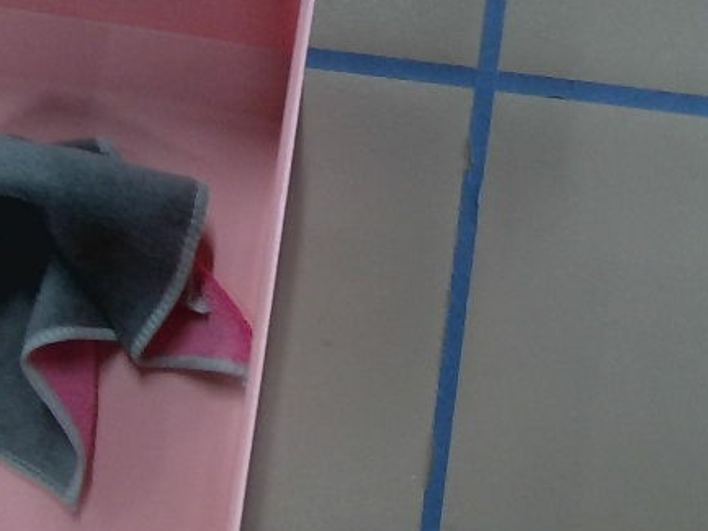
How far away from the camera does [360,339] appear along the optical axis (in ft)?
1.238

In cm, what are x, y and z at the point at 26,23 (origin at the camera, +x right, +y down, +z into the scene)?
(-15.7, -11.6, 37.5)

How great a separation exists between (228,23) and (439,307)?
0.167m

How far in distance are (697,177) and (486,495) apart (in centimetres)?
19.3

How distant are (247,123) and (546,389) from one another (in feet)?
0.655

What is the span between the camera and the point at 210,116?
0.376m

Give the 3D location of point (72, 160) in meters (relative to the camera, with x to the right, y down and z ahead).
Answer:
(-0.114, -0.042, 0.312)

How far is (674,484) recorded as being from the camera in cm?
37.8

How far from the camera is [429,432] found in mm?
377

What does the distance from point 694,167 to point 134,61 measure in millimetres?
282

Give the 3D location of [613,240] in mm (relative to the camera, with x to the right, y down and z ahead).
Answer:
(131, -12, 379)

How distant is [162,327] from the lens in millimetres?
368

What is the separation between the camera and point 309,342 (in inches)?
14.86

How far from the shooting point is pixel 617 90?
381mm

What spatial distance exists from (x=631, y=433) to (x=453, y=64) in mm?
207

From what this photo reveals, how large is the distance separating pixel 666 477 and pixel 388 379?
15.2 cm

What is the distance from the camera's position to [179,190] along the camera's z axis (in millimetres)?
330

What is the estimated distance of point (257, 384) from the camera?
0.311 metres
